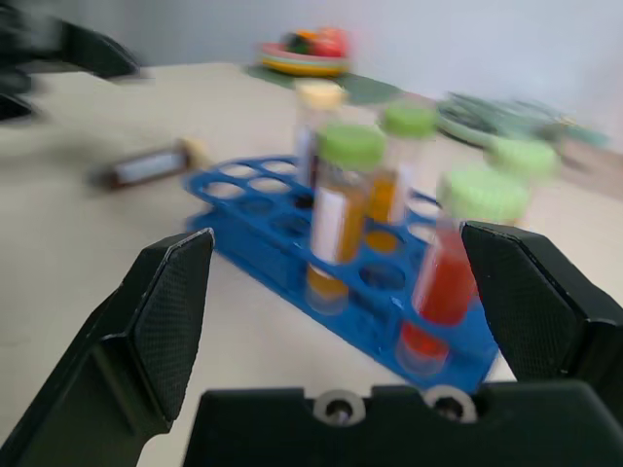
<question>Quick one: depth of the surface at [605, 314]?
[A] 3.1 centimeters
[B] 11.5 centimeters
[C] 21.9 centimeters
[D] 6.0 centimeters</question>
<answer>D</answer>
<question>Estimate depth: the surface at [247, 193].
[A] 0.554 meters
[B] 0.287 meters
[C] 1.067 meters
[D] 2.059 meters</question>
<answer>B</answer>
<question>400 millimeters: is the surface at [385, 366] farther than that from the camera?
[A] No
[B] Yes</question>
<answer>A</answer>
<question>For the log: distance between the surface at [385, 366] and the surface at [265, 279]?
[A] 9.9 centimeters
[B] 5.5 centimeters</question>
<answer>A</answer>
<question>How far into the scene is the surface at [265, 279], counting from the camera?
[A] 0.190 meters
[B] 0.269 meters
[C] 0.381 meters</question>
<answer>B</answer>
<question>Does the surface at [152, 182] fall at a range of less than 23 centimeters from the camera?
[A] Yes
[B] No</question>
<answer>B</answer>
